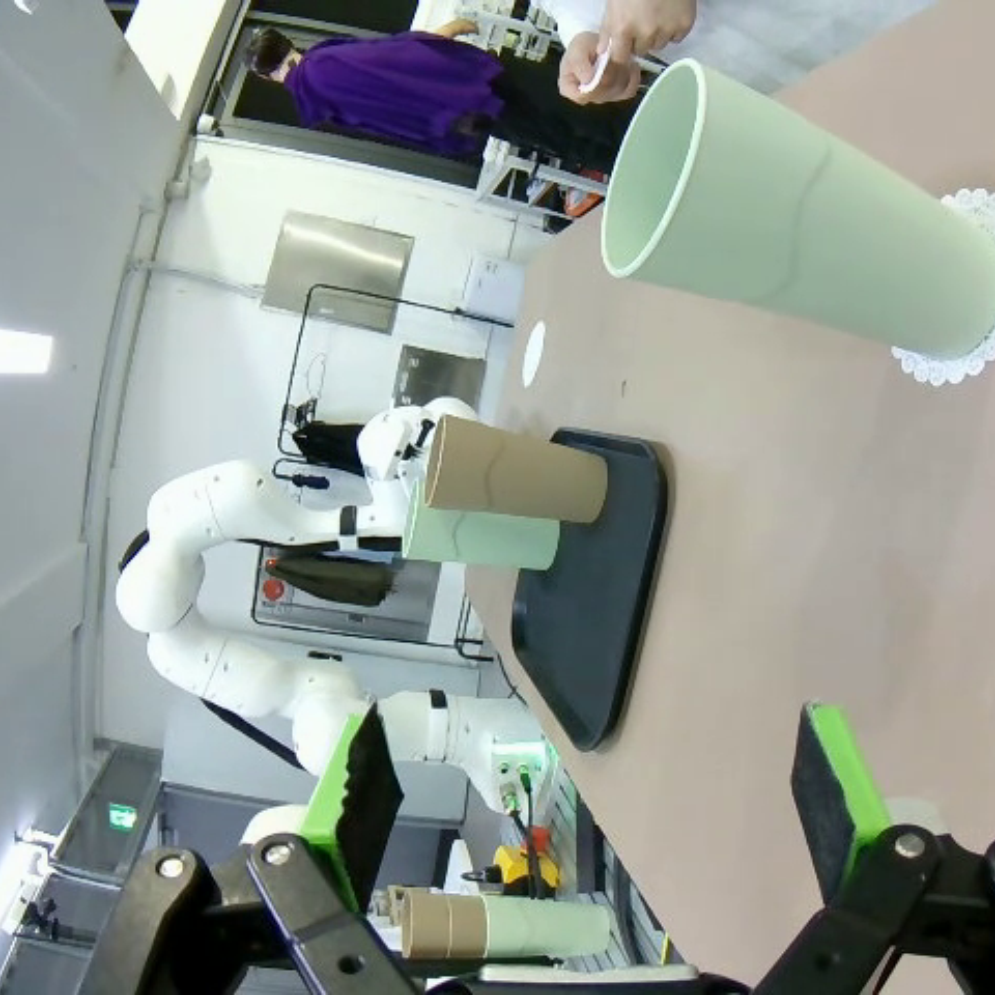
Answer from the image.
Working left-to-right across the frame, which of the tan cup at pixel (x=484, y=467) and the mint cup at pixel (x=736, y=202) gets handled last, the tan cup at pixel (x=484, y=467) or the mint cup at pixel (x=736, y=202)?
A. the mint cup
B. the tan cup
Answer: A.
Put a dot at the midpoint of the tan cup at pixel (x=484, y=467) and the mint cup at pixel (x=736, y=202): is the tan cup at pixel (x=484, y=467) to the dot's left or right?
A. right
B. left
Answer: B.
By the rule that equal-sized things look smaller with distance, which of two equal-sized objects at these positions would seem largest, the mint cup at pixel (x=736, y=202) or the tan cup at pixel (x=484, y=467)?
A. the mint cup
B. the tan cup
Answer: A.
